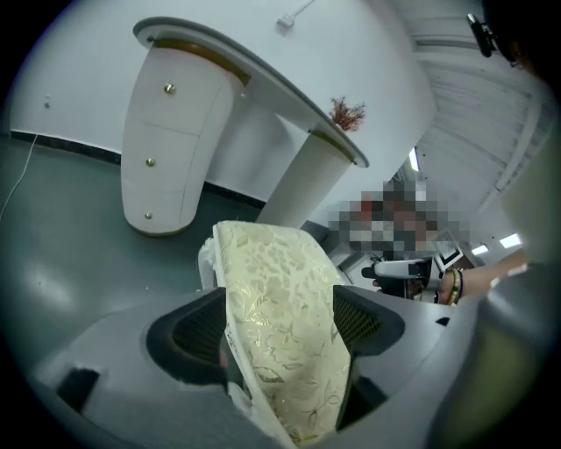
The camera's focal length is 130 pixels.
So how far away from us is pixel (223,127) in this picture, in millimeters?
430 millimeters
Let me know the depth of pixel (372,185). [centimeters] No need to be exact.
147 centimeters
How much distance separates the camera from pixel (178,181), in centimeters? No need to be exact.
41 centimeters
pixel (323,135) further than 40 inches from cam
no
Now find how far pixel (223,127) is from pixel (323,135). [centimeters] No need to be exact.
45 centimeters
